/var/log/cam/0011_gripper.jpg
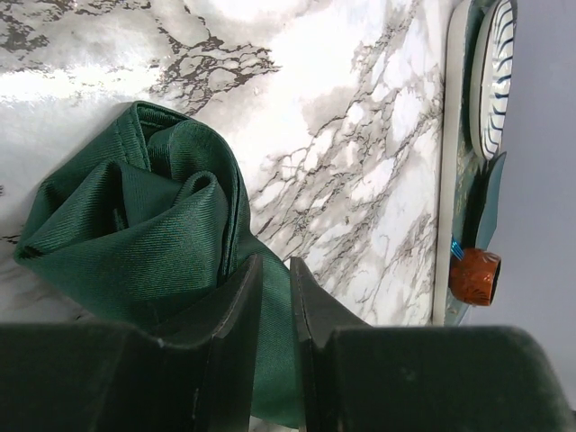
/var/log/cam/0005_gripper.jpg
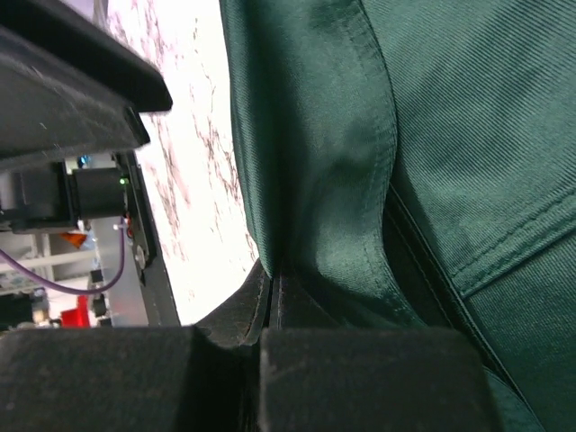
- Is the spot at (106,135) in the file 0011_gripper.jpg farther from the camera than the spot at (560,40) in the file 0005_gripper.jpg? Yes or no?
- Yes
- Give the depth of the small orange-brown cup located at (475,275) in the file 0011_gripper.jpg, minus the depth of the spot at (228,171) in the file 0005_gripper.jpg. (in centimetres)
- 24 centimetres
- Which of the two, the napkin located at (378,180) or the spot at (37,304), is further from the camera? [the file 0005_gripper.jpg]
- The spot at (37,304)
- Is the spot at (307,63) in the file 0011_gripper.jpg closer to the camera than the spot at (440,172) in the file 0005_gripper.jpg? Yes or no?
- No
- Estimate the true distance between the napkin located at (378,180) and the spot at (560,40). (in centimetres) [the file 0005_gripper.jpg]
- About 6 centimetres
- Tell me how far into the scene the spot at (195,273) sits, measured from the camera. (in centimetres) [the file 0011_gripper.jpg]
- About 12 centimetres
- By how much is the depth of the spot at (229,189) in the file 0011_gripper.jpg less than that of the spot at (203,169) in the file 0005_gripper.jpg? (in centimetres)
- 12 centimetres
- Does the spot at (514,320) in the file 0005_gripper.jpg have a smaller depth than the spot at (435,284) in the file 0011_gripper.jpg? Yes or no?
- Yes
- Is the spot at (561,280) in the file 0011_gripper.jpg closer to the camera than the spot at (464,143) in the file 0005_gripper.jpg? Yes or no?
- No
